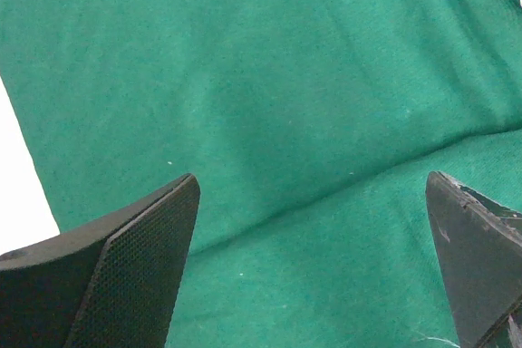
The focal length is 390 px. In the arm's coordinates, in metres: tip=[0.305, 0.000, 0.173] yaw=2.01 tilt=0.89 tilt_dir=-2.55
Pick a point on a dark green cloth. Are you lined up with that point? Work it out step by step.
Dark green cloth: at (301, 56)
Spot straight below the gripper: (349, 157)
Offset right in the picture ≈ -0.037 m
Offset up in the picture ≈ 0.078 m
Picture right, in the arm's axes = (cos(yaw), sin(yaw)) = (cos(2.01), sin(2.01)) = (-0.425, 0.905)
Picture up, in the arm's axes = (-sin(yaw), cos(yaw)) = (-0.905, -0.425)
Move = offset right · picture right + offset up · picture up = -0.037 · (-0.425, 0.905) + 0.078 · (-0.905, -0.425) = (-0.055, -0.067) m
Target = tip + move = (0.305, 0.000) + (-0.055, -0.067) = (0.250, -0.067) m
Distance to move = √((-0.055)² + (-0.067)²) = 0.087 m
Lined up (within 0.02 m)? 0.087 ≥ 0.02, so no
